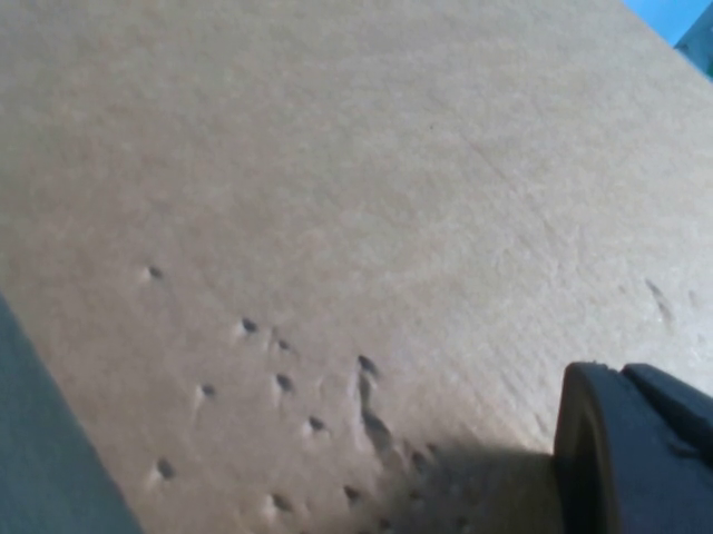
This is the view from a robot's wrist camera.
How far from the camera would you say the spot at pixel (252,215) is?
127 millimeters
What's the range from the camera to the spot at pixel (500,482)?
114 millimeters
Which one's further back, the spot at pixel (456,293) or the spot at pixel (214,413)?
the spot at pixel (456,293)
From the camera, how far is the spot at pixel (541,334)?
138 millimeters
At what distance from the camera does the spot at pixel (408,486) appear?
108 millimeters
